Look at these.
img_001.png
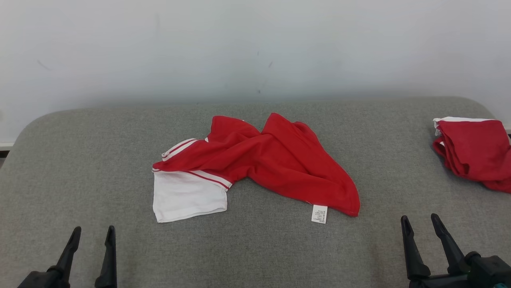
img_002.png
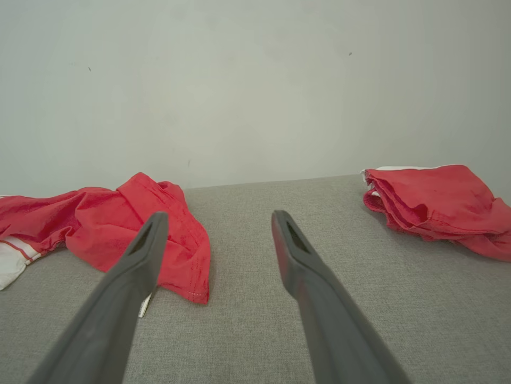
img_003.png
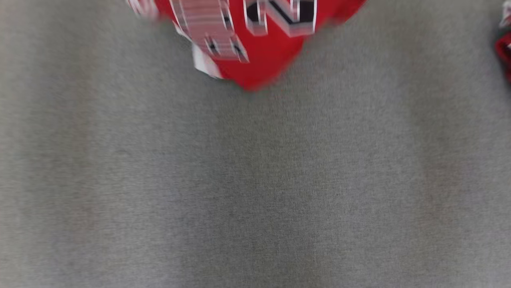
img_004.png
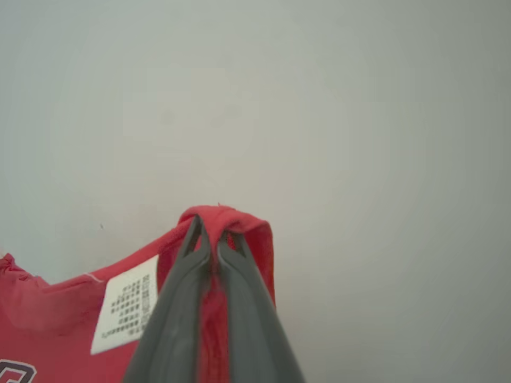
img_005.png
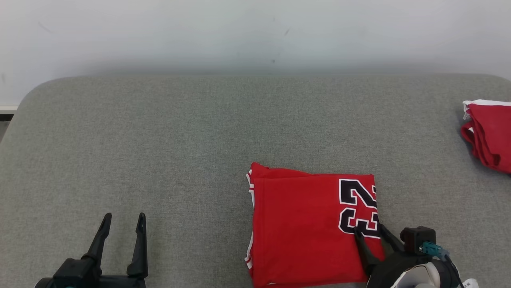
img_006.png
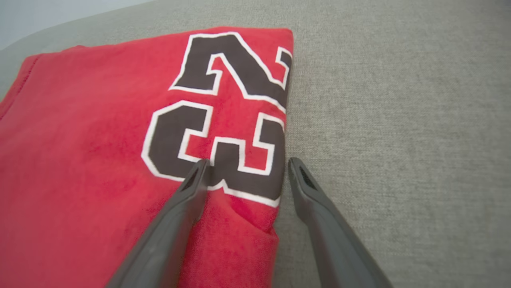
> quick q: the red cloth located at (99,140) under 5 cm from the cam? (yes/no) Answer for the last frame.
no
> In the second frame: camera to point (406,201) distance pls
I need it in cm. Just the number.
30.0
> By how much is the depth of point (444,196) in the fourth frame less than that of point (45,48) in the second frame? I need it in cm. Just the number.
21.6
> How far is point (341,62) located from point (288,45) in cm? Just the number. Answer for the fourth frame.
6.8
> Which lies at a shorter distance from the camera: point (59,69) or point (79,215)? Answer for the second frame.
point (79,215)
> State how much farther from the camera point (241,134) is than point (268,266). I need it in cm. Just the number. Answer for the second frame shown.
35.0
